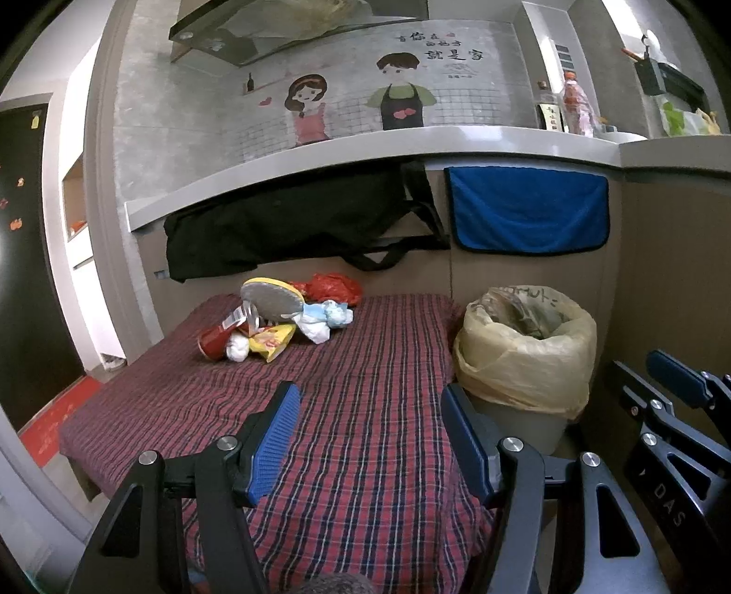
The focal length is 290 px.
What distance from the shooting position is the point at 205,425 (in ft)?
0.89

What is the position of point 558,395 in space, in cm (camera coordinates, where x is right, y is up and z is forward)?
(27.3, -13.6, 32.1)

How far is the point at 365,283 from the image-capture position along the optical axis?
1.981 feet

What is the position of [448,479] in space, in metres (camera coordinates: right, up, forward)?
(0.068, -0.148, 0.192)

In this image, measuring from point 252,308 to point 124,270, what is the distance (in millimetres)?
665

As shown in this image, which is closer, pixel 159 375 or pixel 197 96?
pixel 159 375

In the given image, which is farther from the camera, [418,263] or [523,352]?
[418,263]

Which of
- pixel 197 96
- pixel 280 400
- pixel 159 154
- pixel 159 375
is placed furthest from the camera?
pixel 197 96

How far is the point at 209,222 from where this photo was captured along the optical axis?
0.61 metres

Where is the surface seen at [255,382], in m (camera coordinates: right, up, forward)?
(-0.145, -0.111, 0.345)

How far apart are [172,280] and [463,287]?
0.81 metres

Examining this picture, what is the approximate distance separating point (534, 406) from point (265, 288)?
42.6 centimetres

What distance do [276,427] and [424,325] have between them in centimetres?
38.9

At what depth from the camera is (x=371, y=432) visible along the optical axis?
0.836 feet

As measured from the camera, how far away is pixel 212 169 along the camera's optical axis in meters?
1.08

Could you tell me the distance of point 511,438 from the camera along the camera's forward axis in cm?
7.1

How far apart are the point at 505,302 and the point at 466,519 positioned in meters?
0.38

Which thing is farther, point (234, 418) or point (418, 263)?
point (418, 263)

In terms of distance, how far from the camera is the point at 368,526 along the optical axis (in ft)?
0.52

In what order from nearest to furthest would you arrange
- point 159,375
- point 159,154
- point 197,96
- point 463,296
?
point 159,375 → point 463,296 → point 159,154 → point 197,96

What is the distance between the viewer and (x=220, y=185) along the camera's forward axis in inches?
22.36

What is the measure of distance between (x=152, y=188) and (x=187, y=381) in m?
0.82

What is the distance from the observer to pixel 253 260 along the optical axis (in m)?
0.63
